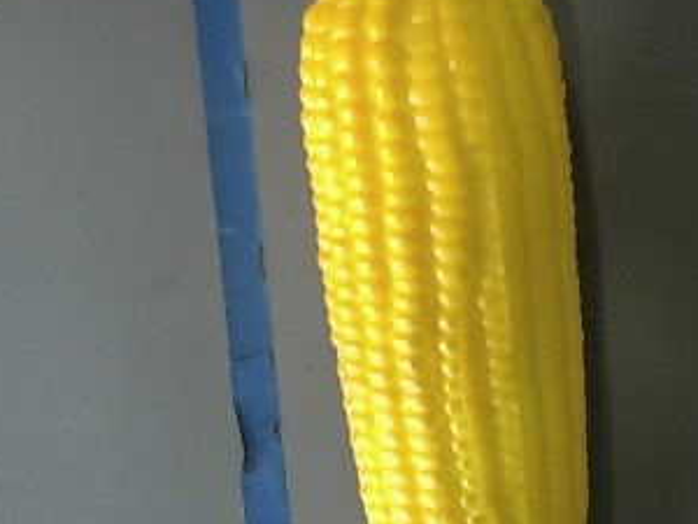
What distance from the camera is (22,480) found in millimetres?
266

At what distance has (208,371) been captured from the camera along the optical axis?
0.26m

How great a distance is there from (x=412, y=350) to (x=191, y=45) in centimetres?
8.7

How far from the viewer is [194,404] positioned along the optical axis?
0.26m

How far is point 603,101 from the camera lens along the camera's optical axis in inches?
9.03

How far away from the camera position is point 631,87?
0.23 metres

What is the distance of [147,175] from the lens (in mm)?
248

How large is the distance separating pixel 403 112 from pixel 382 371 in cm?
5.0

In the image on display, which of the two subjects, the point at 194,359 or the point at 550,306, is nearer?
the point at 550,306

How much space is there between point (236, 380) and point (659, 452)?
0.10m

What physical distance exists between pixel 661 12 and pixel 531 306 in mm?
73

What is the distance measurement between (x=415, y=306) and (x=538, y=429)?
0.116 ft

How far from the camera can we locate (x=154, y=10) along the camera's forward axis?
24.0 centimetres

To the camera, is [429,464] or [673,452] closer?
[429,464]

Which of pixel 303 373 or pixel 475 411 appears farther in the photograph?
pixel 303 373

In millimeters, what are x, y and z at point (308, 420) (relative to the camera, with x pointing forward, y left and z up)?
(254, 9, -36)

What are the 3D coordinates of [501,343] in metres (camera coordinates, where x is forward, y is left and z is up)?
(0.203, -0.029, -0.015)

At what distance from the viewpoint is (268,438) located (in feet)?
0.84

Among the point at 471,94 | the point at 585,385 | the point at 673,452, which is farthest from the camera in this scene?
the point at 673,452

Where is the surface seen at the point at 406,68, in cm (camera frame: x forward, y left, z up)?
(19.4, -1.0, 3.5)

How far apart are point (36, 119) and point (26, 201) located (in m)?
0.02

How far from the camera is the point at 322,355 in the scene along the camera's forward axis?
0.25 meters

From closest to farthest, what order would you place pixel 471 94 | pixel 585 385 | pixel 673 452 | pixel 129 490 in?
pixel 471 94 → pixel 585 385 → pixel 673 452 → pixel 129 490
